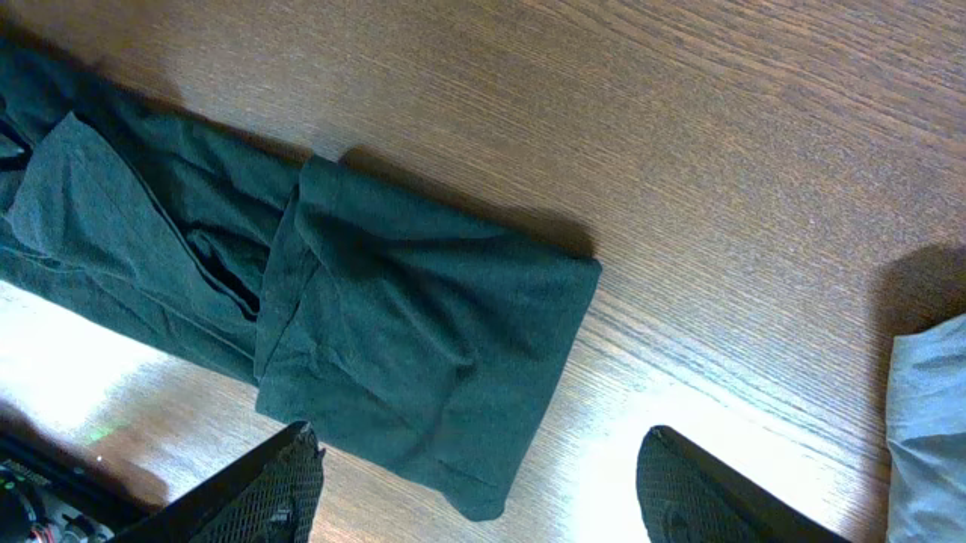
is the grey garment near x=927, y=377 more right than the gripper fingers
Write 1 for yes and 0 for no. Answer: 1
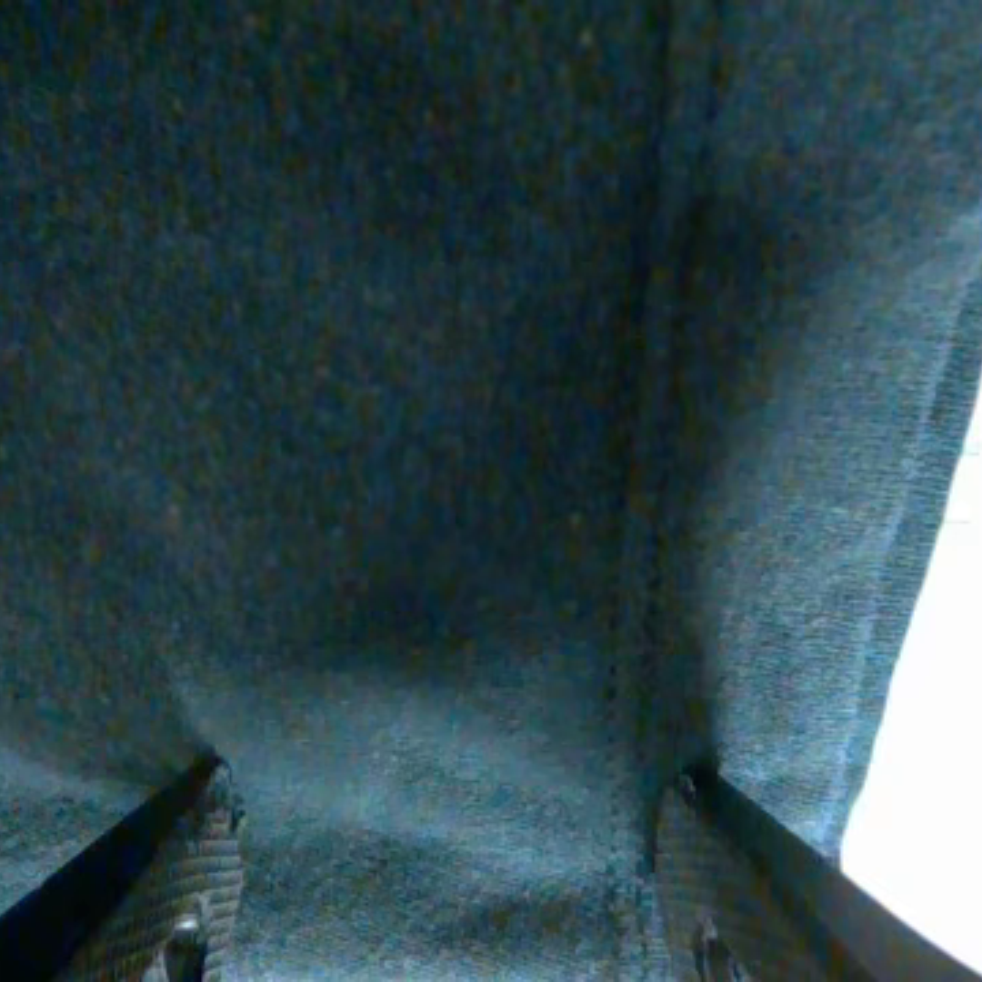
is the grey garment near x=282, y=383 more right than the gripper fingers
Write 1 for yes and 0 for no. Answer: 0
